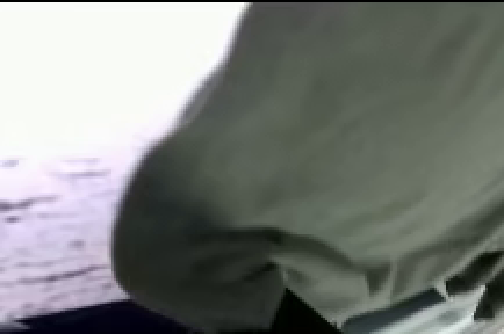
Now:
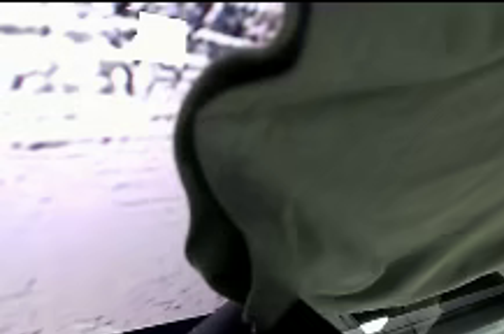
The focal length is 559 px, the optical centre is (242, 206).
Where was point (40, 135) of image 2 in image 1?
out of view
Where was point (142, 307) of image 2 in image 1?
[32, 284]
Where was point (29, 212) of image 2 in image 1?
out of view
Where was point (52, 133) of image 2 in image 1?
out of view
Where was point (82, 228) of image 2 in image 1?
out of view
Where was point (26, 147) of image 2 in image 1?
out of view
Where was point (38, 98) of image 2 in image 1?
out of view
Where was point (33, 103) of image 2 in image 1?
out of view
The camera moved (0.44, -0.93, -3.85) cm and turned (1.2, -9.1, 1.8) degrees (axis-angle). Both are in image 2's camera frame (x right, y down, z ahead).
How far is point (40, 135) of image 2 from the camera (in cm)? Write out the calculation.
In image 1: out of view, so can't triangulate
Depth by eye ~ 10.8 cm
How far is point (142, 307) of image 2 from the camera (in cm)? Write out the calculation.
In image 1: (32, 284)
Lens distortion: small
Corrected for the turn = (32, 284) rotated by (-1.2, 9.1, -1.8) degrees = (130, 297)
Parallax in x = 130 - 142 = -12 px
Pixels from centre = 130 - 242 = -112 px
Depth = (focal length * move right - pixels from centre * move ahead) / parallax = (559 * 0.44 - (-112) * (-3.85)) / (-12) = (245.96 - 431.2) / (-12) = -185.24 / (-12) = 15.4 cm
